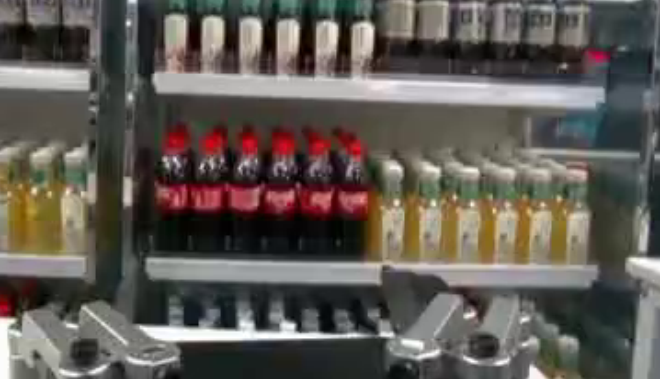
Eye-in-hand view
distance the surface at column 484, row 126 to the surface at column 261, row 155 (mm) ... 642
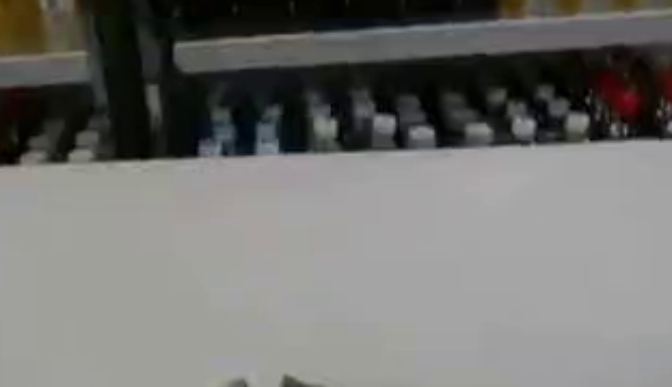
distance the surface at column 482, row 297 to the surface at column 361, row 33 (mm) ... 664
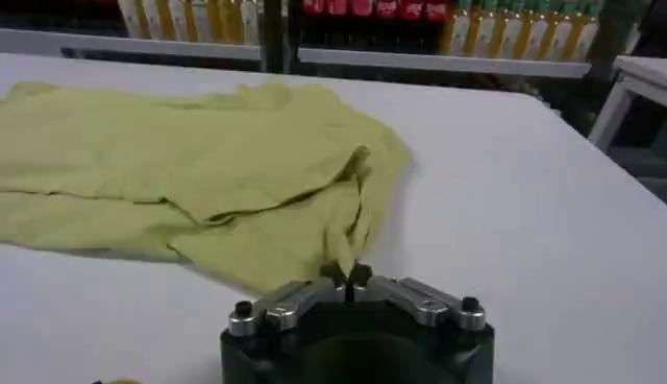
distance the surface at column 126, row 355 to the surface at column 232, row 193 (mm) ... 145
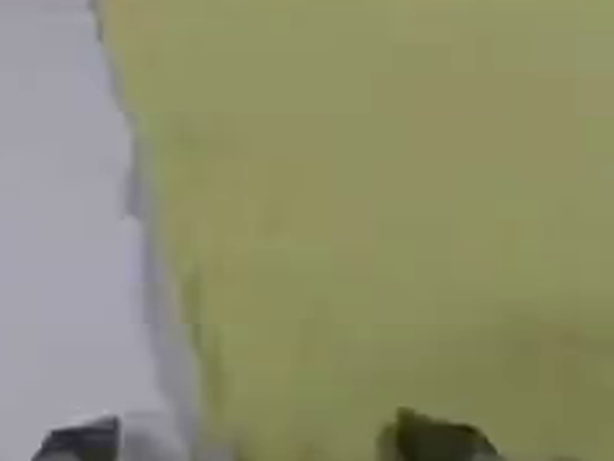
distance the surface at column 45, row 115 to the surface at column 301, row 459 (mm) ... 232
